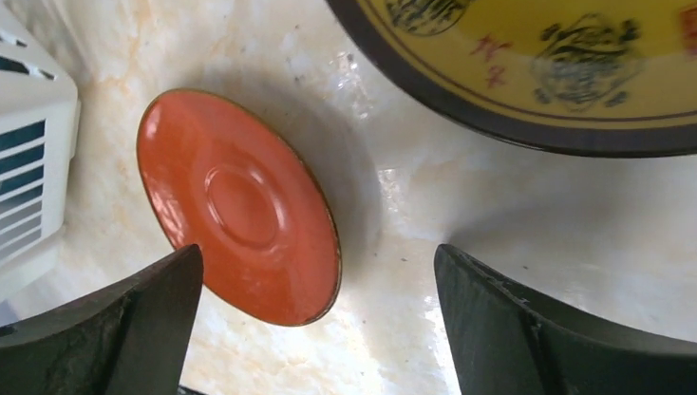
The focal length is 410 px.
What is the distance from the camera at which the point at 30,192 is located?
238 millimetres

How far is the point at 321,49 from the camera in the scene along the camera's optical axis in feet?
0.462

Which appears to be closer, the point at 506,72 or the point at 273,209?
the point at 506,72

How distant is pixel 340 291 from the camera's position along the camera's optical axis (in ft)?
0.642

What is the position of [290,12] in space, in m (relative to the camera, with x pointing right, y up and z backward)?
(-0.020, 0.064, -0.140)

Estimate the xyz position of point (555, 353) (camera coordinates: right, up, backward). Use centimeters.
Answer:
(3.6, -2.7, -7.3)

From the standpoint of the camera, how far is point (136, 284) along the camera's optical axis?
0.325ft

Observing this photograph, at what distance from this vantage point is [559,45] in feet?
0.334

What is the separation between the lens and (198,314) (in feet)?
0.946

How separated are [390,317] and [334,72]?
0.109 metres

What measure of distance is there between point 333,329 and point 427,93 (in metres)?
0.142

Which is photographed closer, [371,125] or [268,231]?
[371,125]

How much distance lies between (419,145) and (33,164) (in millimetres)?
215

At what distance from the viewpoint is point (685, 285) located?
0.387 feet

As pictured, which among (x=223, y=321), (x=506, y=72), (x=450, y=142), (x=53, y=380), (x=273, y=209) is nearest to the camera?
(x=53, y=380)

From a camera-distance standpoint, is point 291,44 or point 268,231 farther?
point 268,231

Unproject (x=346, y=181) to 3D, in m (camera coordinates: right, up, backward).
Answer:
(-0.001, 0.006, -0.162)

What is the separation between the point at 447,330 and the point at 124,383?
9.4 cm

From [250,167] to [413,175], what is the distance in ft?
0.223

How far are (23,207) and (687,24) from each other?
0.317 m

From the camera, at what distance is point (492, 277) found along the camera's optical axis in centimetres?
11.0

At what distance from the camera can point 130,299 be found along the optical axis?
0.091 metres

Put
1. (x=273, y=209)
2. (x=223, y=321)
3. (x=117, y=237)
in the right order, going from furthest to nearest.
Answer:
(x=117, y=237)
(x=223, y=321)
(x=273, y=209)
